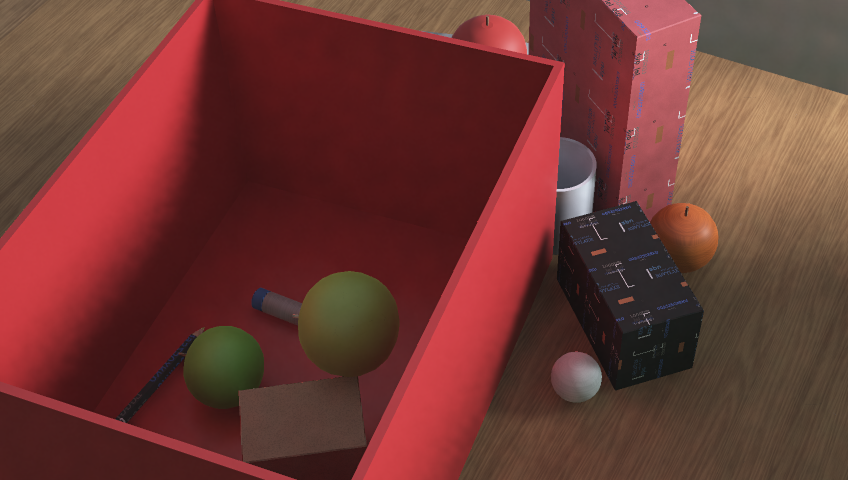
Range to the point at (349,229)?

113.1 centimetres.

What is the true 3D distance from the ball located at (576,377) to the point at (661,231)?

16.2 centimetres.

How far into the scene is the pencil located at (157,379), counting from the camera?

101.4 centimetres.

I'd like to know the distance between the pencil located at (157,379) and the point at (349,229).

22.4 centimetres.

How far is the point at (354,85) from where the picture was taken?

103.3 centimetres.

What's the z-distance of the ball located at (576,377) from the camera?

97.4 centimetres.

Does the point at (701,214) lie beyond 40 centimetres of the camera?

Yes.

What is the depth value of the point at (473,426)?

96.2 centimetres.

